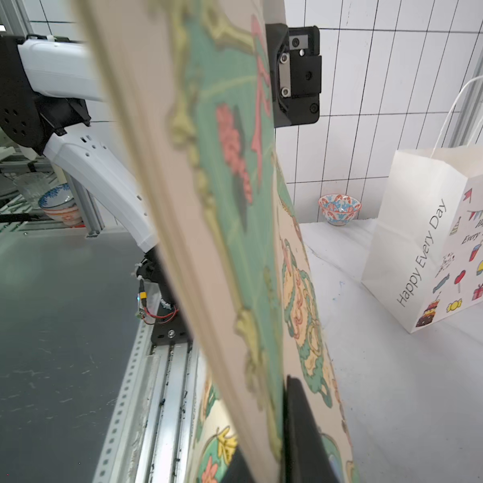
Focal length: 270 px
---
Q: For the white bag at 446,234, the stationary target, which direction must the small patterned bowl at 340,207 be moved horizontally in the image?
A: right
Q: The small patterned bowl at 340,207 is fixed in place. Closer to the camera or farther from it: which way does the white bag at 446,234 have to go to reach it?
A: farther
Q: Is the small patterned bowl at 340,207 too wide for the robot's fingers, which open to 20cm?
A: no
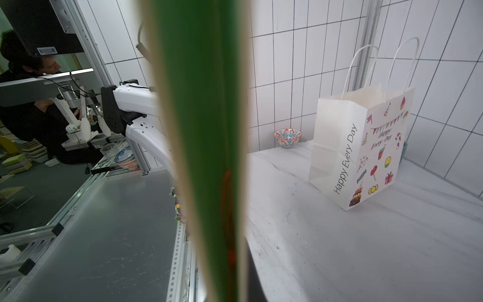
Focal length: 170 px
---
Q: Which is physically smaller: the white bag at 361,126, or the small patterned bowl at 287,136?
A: small patterned bowl
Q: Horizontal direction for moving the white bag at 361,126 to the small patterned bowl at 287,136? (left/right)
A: left
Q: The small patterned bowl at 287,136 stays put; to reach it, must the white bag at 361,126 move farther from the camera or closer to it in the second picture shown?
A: farther
